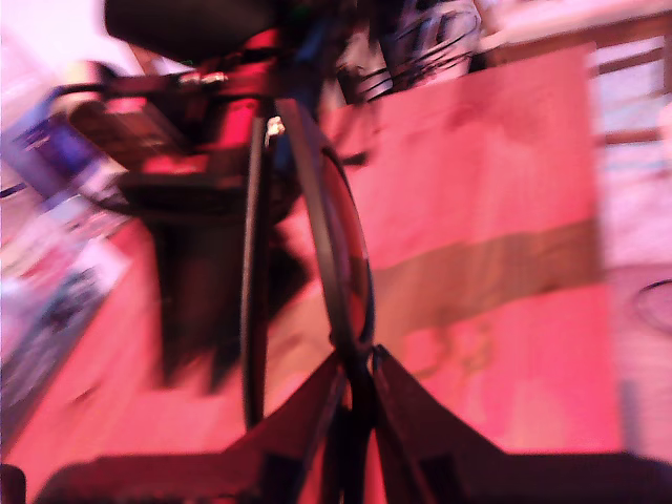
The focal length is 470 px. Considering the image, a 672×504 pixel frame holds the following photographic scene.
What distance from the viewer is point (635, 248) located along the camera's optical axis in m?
1.13

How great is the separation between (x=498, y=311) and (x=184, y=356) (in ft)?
0.70

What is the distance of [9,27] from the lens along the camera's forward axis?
25.26 inches

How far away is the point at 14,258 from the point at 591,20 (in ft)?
3.67

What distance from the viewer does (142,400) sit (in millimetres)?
405

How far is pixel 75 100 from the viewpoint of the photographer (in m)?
0.19

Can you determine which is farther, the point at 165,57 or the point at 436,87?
the point at 436,87

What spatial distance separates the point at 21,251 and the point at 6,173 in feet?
0.41

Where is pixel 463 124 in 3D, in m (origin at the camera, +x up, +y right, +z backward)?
(0.136, 0.122, -0.484)

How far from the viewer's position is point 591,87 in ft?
1.44

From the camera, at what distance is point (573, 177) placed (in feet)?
1.22

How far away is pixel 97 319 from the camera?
0.52m

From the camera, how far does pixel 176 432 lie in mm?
365

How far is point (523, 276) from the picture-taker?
12.99 inches

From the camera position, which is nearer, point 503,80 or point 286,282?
point 286,282

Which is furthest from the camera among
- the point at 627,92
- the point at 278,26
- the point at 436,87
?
the point at 627,92

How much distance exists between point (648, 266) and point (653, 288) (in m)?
0.06

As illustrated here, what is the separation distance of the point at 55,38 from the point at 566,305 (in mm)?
775

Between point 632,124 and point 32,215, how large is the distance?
1456mm

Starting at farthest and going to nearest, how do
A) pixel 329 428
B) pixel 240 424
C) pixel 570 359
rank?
pixel 240 424 → pixel 570 359 → pixel 329 428

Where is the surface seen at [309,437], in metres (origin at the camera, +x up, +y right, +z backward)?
(-0.032, -0.006, -0.085)

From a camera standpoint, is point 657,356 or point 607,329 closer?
point 607,329

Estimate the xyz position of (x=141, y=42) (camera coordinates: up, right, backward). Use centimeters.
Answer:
(10.4, -9.7, -23.0)
